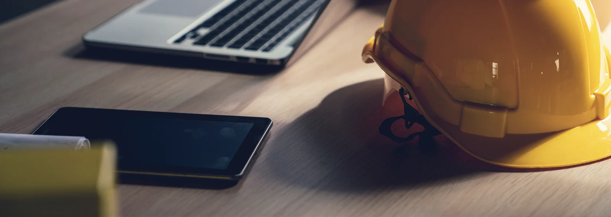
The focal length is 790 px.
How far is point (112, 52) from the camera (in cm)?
86.6
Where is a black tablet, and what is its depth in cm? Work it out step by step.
Pixel: (168, 140)
Edge pixels: (39, 126), (258, 149)
Span in pixels = √((258 − 39)² + (149 − 126)²) = 220 px
Real span ≈ 18.5 cm
Depth = focal length × real span ÷ span in pixels = 790 × 18.5 ÷ 220 = 66.4 cm
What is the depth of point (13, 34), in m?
0.937
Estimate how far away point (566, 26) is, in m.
0.600
